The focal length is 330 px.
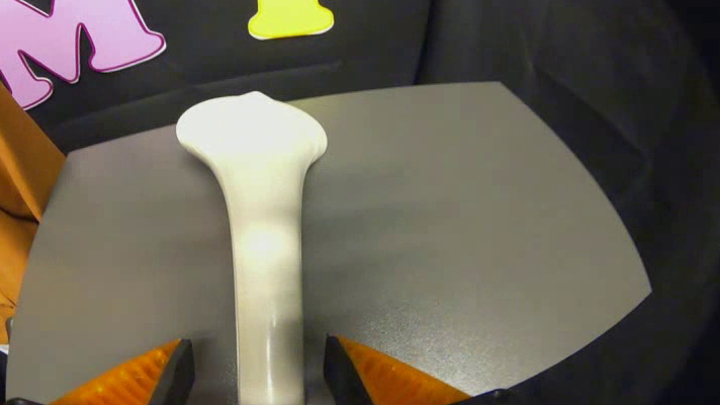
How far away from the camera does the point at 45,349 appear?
0.420 ft

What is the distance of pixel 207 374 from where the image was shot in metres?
0.150

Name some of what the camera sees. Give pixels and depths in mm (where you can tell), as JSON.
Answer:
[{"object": "grey table", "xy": [462, 234], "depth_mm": 232}, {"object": "white garment steamer", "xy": [265, 234]}]

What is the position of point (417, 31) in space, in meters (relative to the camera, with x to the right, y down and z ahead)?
(0.165, -0.443, 0.672)

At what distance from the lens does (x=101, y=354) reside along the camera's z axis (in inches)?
5.55

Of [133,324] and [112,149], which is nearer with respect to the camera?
[133,324]

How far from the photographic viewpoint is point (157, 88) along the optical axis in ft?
1.739

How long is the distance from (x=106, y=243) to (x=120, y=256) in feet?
0.073

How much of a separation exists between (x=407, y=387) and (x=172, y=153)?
0.905 feet

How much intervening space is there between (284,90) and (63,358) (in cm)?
66.5

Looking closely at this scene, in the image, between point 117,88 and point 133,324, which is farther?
point 117,88

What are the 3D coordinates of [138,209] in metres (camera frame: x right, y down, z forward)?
(-0.172, 0.006, 0.217)

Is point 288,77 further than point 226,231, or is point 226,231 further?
point 288,77

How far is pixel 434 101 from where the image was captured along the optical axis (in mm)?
332

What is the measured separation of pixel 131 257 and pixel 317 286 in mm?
134

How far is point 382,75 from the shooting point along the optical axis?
2.433 ft

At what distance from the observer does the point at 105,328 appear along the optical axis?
153 mm

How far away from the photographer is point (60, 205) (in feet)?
0.689
